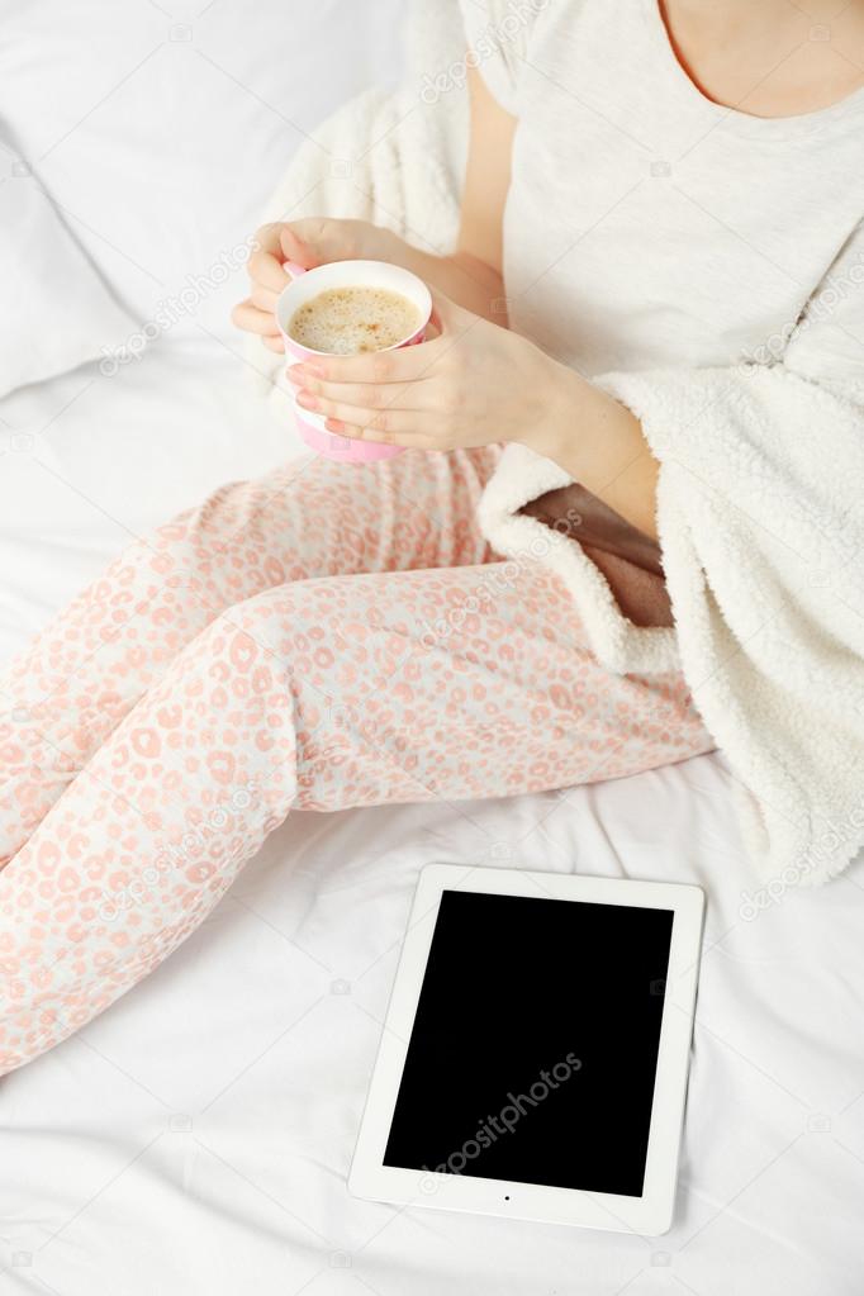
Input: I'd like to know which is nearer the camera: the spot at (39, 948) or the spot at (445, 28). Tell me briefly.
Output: The spot at (39, 948), I think.
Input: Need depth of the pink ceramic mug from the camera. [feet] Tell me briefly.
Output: Approximately 3.7ft.
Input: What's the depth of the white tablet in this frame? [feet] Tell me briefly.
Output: About 4.0ft.
